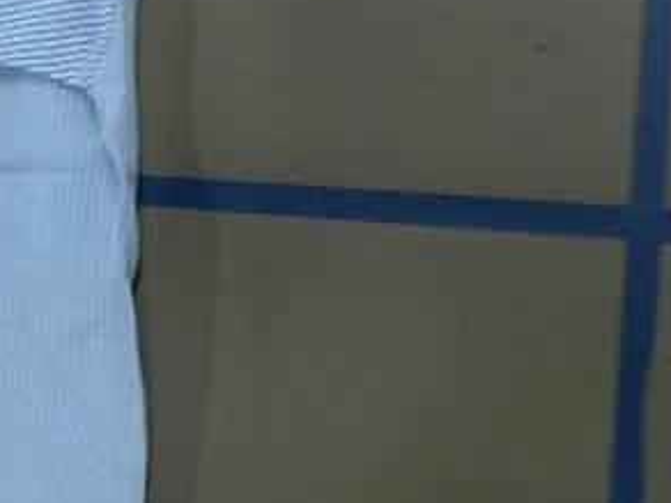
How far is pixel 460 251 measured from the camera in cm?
31.3

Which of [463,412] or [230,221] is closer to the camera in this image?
[463,412]

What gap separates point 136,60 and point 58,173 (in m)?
0.044

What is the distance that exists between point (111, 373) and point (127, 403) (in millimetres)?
11

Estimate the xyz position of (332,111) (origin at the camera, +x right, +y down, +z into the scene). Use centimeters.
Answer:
(-0.1, -4.3, 32.7)

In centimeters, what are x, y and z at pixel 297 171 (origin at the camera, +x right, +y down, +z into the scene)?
(-1.2, -2.5, 32.7)

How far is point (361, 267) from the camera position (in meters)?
0.320

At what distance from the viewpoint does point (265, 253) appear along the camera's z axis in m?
0.327

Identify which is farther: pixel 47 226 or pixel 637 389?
pixel 47 226

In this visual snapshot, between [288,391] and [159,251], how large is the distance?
0.060 metres

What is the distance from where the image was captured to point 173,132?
13.31 inches

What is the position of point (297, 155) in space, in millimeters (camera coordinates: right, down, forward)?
(-12, -30, 328)

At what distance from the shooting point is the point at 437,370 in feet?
1.021

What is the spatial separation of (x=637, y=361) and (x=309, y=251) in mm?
102

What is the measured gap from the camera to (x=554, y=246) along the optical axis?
12.10 inches

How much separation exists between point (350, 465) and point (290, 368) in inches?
1.33

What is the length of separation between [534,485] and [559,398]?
0.085ft

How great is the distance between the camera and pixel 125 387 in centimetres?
32.5

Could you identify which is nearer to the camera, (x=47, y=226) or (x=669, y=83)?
(x=669, y=83)

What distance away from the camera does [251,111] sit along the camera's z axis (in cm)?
33.3

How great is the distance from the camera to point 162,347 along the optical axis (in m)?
0.331
